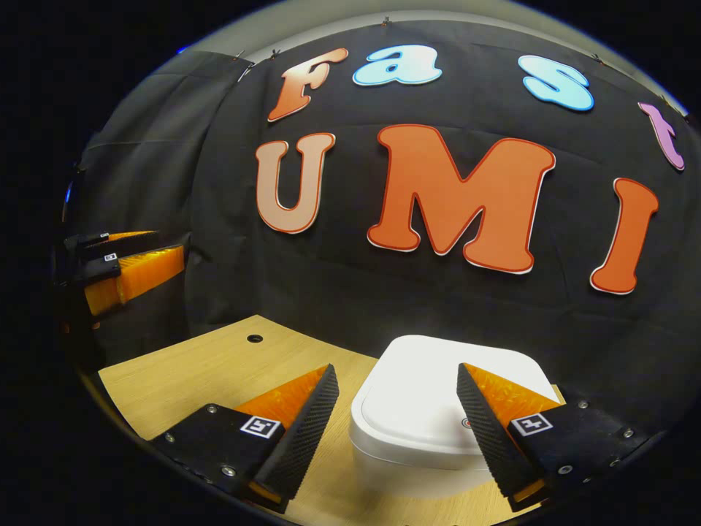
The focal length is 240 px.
If I'm looking through this camera, how far away is the wooden table at pixel [217, 365]? Measure in m. Just the number.
Answer:
0.495
What depth would a depth sensor at the camera report for the surface at [477, 328]? Measure in m. Just the number.
Answer:
0.426
the camera and the surface at [561, 193] more than 0.1 m apart?
Answer:
Yes.
At what distance from the camera does the surface at [227, 368] appear? Measure in m. Just the number.
Answer:
0.496
Please tell me the depth of the surface at [512, 247] as seen from the camera. Measure in m. Just the number.
Answer:
0.340
Please give distance of the surface at [561, 193] from the wooden table at pixel [217, 365]. Measure in m. Just the number.
Answer:
0.890
How far away does the surface at [566, 272] sit from the point where this was shot? Measure in m. Just the number.
Answer:
0.301
I'd like the distance from the camera to the surface at [580, 205]. Measure in m. Just the number.
Answer:
0.252
